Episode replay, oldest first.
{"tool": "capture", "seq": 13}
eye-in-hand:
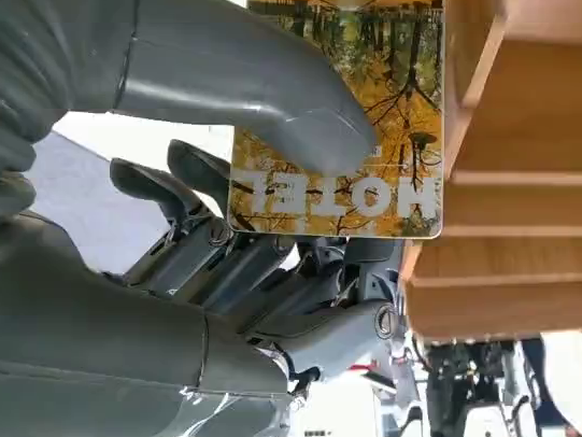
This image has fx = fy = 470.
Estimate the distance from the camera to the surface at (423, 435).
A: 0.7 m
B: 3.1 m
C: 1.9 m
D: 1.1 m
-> C
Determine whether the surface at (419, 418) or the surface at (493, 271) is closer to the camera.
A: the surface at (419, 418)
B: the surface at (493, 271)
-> B
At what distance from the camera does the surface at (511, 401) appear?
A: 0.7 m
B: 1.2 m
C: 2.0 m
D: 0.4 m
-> C
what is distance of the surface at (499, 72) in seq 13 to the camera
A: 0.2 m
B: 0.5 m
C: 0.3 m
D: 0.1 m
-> A
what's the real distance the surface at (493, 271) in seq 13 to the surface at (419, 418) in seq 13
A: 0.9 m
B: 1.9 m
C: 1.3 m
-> B
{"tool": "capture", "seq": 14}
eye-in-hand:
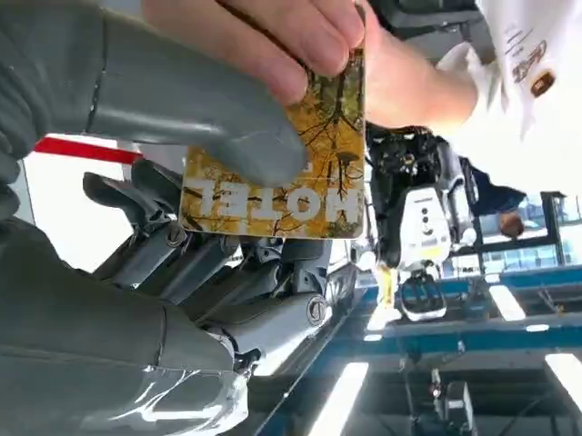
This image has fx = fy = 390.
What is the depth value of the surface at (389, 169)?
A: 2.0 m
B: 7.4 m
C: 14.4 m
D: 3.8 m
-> A
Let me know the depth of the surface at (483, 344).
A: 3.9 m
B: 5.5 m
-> A
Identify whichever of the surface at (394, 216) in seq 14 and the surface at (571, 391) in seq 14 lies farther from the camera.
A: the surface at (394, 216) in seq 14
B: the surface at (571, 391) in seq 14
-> B
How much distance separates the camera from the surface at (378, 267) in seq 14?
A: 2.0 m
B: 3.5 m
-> A
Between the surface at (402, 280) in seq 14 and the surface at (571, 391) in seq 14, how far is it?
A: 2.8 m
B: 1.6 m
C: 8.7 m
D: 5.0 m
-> B
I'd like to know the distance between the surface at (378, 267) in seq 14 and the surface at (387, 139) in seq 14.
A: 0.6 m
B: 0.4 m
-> A
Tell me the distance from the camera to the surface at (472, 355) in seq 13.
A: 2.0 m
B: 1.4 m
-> A
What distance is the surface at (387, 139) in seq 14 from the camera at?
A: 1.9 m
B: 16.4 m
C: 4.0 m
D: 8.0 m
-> A
